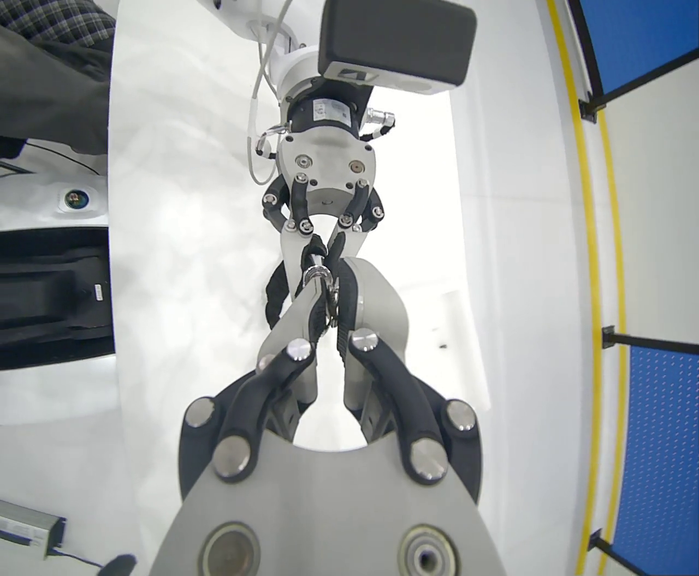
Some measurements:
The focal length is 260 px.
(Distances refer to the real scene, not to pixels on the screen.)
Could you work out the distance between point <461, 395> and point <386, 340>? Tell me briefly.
Close to 49.0 centimetres.
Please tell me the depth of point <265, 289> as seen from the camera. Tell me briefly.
It's 41.3 centimetres away.
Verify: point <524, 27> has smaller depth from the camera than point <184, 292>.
nope
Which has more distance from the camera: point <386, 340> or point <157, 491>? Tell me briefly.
Point <157, 491>.
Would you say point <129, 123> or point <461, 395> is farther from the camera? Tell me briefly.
That would be point <461, 395>.
